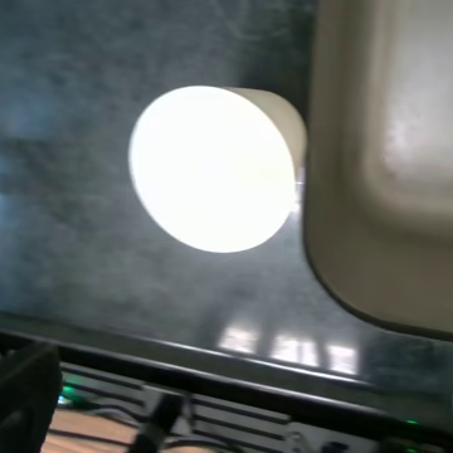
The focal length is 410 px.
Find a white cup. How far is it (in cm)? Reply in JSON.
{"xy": [215, 166], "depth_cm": 17.6}
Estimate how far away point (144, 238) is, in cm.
31.3
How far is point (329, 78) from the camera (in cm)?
28.3
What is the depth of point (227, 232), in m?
0.188
